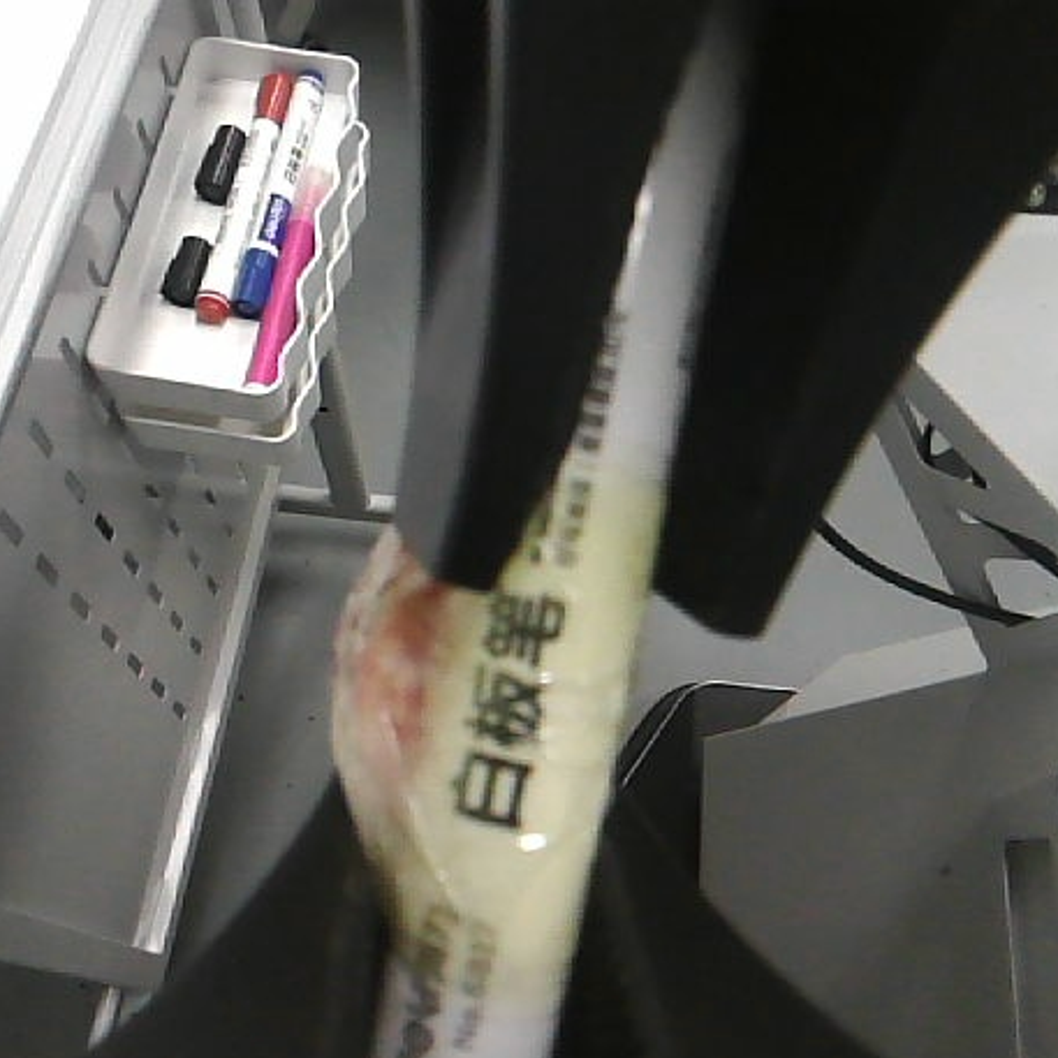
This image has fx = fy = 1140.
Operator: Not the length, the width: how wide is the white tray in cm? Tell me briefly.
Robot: roughly 10.5 cm
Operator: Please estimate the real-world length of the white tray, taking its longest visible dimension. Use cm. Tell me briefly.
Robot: Best guess, 21.2 cm.
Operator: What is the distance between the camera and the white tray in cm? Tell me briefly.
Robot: Roughly 50.6 cm.
